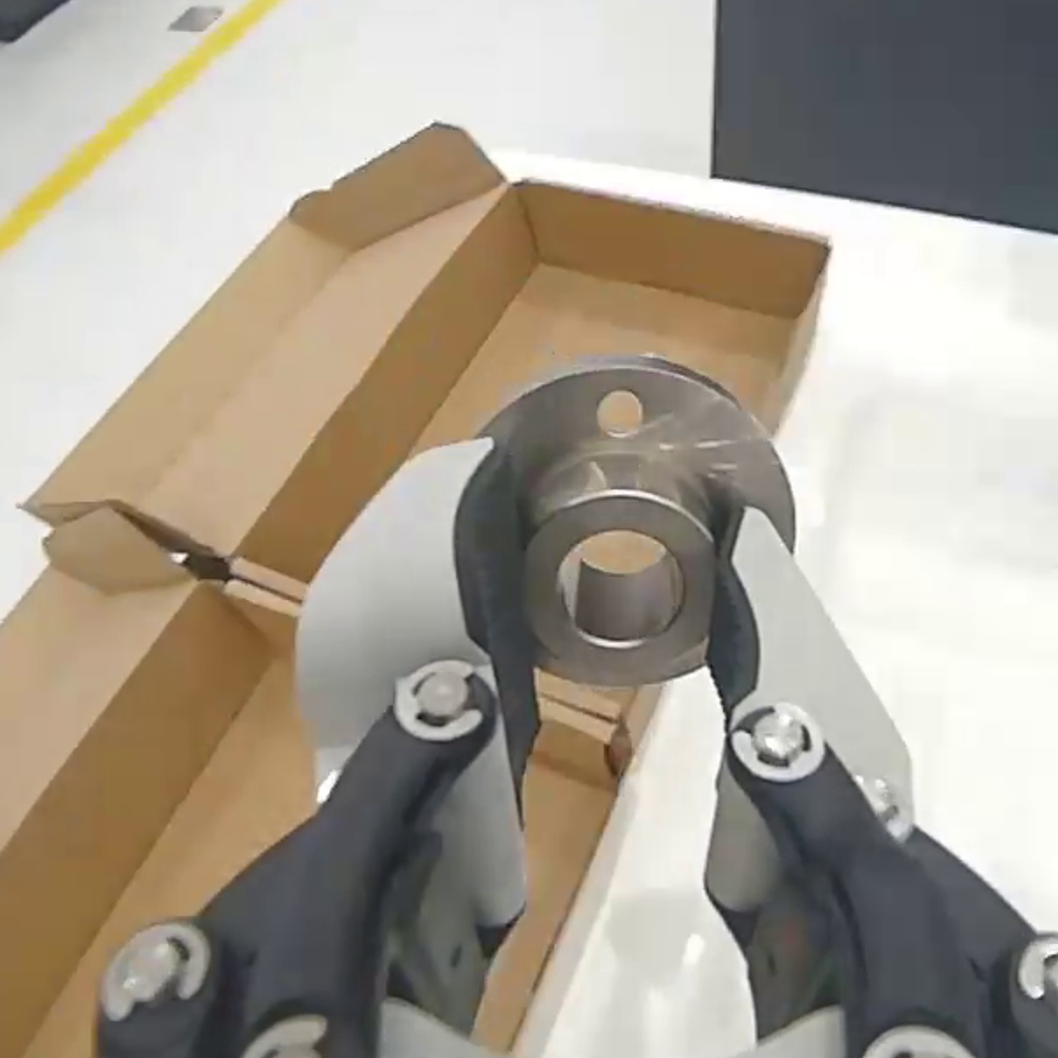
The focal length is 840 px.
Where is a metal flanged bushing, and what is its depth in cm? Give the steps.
Pixel: (634, 462)
Endpoints: (615, 360), (685, 670)
Span in the image = √((685 − 615)² + (670 − 360)²) = 318 px
True span ≈ 4.8 cm
Distance from the camera = focal length × true span / span in the image = 840 × 4.8 / 318 = 12.7 cm
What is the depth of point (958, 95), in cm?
105.1
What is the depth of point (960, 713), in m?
0.405
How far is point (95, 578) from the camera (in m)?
0.530
